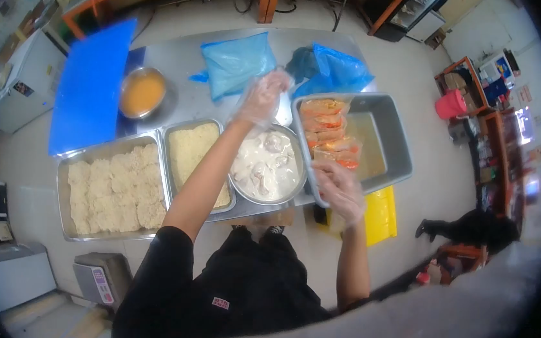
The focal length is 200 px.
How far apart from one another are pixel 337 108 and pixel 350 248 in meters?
0.42

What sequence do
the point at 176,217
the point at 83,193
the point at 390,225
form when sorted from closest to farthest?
the point at 176,217, the point at 83,193, the point at 390,225

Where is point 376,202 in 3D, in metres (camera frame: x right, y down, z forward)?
(0.584, 0.186, 0.969)

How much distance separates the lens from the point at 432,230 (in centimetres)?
172.5

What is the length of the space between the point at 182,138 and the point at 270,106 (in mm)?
394

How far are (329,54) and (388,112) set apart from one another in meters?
0.43

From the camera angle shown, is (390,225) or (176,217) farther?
(390,225)

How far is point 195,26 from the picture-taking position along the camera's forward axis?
1596 mm

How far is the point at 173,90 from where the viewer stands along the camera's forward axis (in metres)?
0.64

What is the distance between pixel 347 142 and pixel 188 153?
0.52 metres

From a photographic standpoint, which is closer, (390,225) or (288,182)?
(288,182)

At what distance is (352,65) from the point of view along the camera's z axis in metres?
0.60

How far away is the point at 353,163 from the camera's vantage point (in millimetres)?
620

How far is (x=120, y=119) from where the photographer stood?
577 millimetres

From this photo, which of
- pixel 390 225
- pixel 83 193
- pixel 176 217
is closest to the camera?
pixel 176 217

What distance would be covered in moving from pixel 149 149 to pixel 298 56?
0.67 m

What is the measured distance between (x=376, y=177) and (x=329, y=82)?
42.2 centimetres

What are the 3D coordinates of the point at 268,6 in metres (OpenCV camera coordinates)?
(0.004, -1.527, 1.414)

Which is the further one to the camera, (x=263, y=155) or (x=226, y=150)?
(x=263, y=155)

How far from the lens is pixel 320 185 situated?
405mm

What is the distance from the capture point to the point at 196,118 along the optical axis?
65.8 centimetres

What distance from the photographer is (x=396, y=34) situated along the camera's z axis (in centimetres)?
184.4

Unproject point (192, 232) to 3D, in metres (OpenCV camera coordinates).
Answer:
(-0.149, 0.124, 0.352)
